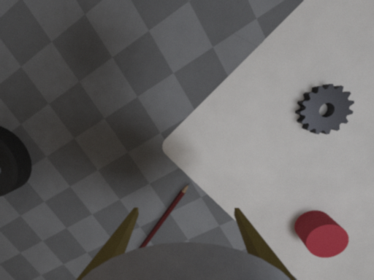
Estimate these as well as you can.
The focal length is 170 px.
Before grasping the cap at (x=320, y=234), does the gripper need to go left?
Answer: No
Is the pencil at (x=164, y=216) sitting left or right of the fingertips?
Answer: It's left for the pencil at (x=164, y=216).
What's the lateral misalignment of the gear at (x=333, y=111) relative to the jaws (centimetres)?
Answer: Maybe 14.6 centimetres to the right.
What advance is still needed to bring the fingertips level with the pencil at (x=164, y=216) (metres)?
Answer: It's 0.078 metres.
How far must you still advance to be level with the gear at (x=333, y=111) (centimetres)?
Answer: 6.4 centimetres forward.
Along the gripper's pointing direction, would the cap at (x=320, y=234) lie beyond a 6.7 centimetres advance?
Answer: No
